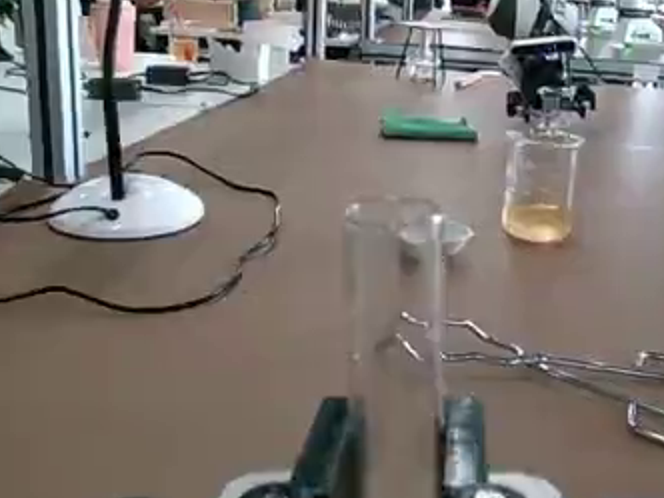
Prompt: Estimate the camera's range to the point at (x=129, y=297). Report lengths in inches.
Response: The camera is 23.8 inches from the point at (x=129, y=297).

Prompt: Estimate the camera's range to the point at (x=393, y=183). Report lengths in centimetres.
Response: Depth: 91.9 centimetres.

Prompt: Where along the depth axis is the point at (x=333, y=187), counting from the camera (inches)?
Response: It's about 35.5 inches away.

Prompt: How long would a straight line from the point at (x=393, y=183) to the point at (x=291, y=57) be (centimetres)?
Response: It's about 108.7 centimetres.

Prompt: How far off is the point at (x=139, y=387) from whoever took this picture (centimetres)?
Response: 48.4 centimetres or so.

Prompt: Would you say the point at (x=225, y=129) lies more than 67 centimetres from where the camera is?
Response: Yep.

